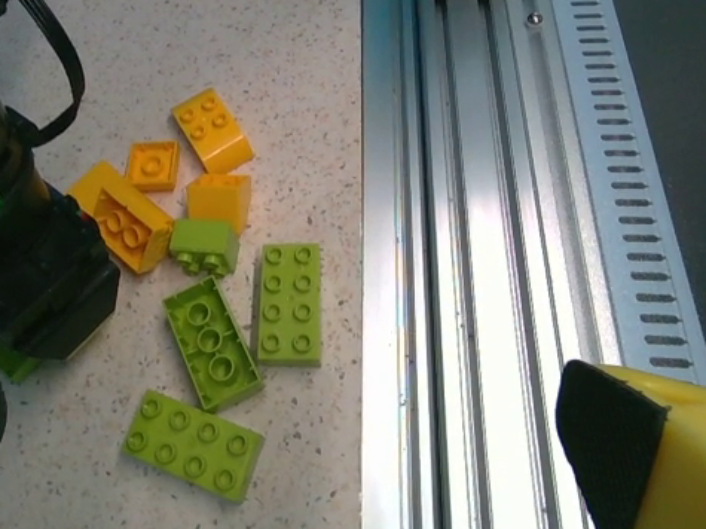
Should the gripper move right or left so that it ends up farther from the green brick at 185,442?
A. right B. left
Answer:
A.
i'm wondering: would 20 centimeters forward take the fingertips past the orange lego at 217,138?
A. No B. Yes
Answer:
A.
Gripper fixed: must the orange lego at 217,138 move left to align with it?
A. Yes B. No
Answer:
B.
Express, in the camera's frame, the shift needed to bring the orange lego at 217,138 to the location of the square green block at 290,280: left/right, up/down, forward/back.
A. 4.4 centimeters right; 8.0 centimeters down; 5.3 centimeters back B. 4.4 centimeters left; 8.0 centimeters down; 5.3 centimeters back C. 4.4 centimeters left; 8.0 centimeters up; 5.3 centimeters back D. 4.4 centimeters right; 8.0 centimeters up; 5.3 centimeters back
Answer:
A.
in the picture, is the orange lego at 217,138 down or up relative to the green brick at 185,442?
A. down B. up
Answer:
B.
